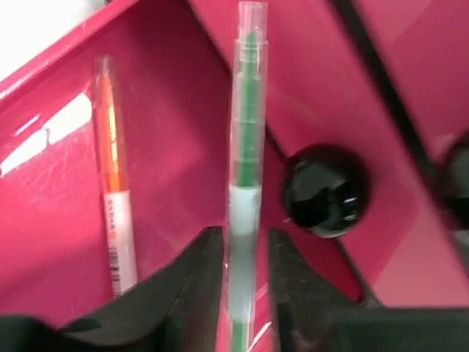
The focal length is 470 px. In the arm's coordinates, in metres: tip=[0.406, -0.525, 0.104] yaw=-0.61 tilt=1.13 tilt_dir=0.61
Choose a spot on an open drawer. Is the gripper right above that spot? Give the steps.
Open drawer: at (31, 240)
Spot straight below the gripper: (241, 238)
Gap right in the image ≈ -0.047 m
Gap up in the image ≈ 0.000 m
Image right, in the arm's axes = (cos(yaw), sin(yaw)) = (cos(-0.61), sin(-0.61)) = (0.820, -0.573)
Image up, in the arm's axes = (-sin(yaw), cos(yaw)) = (0.573, 0.820)
Move = gap right * image right + gap up * image up = -0.047 * (0.820, -0.573) + 0.000 * (0.573, 0.820) = (-0.039, 0.027) m
Goal = tip + move = (0.406, -0.525) + (-0.039, 0.027) = (0.367, -0.498) m
Length of the move = sqrt((-0.039)^2 + 0.027^2) = 0.047 m
Lined up (within 0.02 m)? 0.047 >= 0.02, so no
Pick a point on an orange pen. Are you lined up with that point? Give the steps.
Orange pen: at (111, 180)
Spot straight below the gripper: (241, 238)
Gap right in the image ≈ -0.021 m
Gap up in the image ≈ 0.025 m
Image right, in the arm's axes = (cos(yaw), sin(yaw)) = (cos(-0.61), sin(-0.61)) = (0.820, -0.573)
Image up, in the arm's axes = (-sin(yaw), cos(yaw)) = (0.573, 0.820)
Move = gap right * image right + gap up * image up = -0.021 * (0.820, -0.573) + 0.025 * (0.573, 0.820) = (-0.003, 0.033) m
Goal = tip + move = (0.406, -0.525) + (-0.003, 0.033) = (0.403, -0.492) m
Length of the move = sqrt((-0.003)^2 + 0.033^2) = 0.033 m
Lined up (within 0.02 m)? 0.033 >= 0.02, so no
